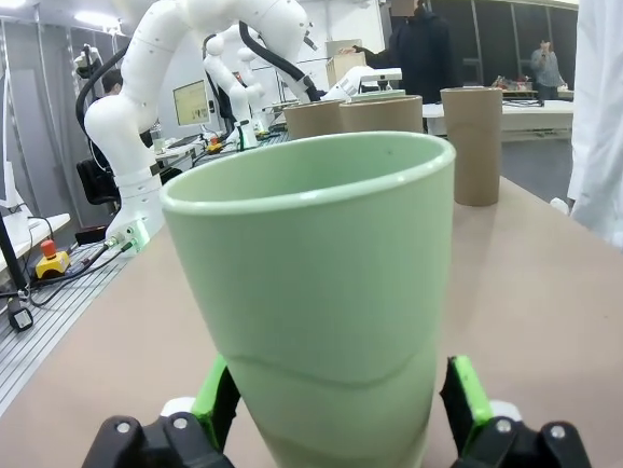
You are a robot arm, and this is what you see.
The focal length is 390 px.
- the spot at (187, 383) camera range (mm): 268
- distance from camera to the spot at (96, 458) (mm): 71
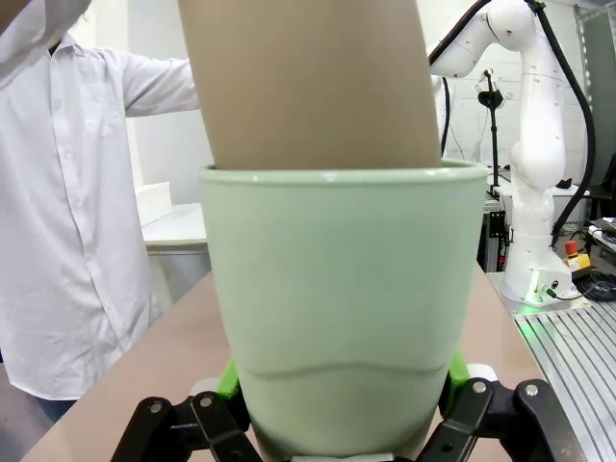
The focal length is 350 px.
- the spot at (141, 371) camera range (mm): 438
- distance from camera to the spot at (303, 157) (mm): 69
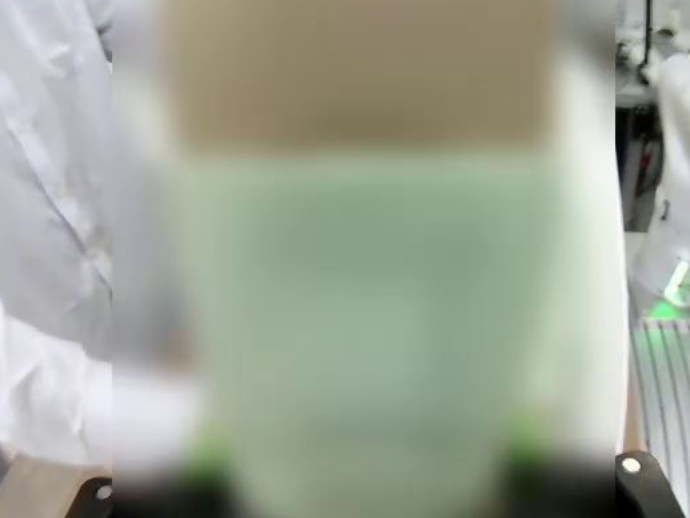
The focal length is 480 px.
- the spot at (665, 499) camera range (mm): 74
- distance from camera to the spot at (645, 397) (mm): 601
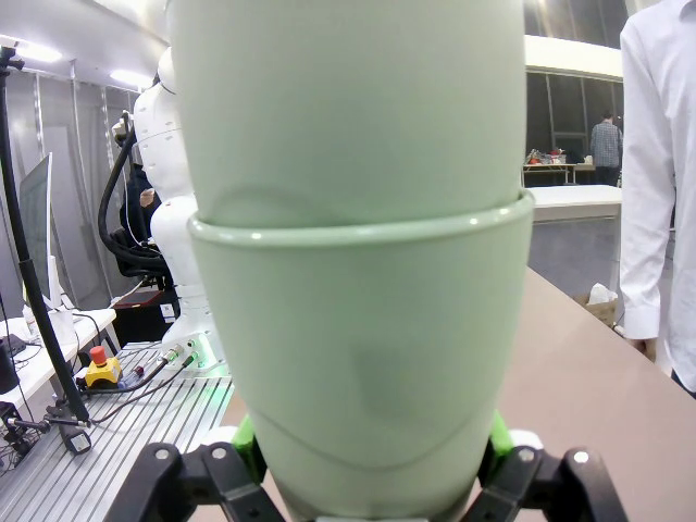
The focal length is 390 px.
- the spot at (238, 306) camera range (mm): 67
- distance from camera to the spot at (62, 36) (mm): 2333
